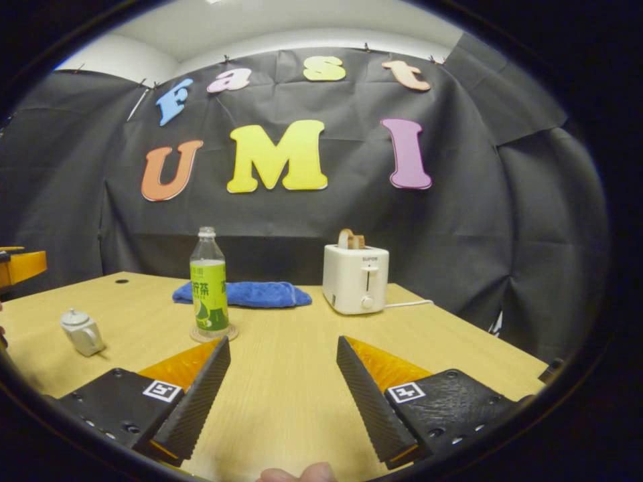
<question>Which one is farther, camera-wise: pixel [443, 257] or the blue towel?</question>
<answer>pixel [443, 257]</answer>
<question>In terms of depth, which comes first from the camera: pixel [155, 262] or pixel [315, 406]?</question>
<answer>pixel [315, 406]</answer>
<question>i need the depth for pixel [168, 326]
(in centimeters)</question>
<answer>31.0</answer>
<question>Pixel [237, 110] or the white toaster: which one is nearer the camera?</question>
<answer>white toaster</answer>
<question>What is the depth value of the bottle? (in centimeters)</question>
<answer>30.3</answer>
